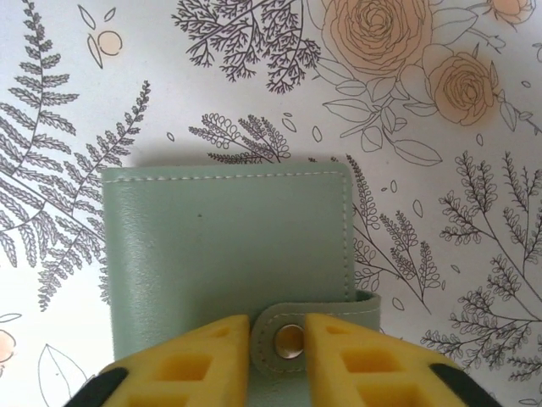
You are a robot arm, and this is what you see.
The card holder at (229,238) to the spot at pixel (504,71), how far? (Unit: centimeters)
~12.3 cm
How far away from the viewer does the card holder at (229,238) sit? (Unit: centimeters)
~9.2 cm
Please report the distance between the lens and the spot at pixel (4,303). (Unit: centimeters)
~10.0 cm
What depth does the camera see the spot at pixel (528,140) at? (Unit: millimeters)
~131 mm
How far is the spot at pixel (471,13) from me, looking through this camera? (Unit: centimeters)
~12.3 cm
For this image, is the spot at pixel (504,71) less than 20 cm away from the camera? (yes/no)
yes
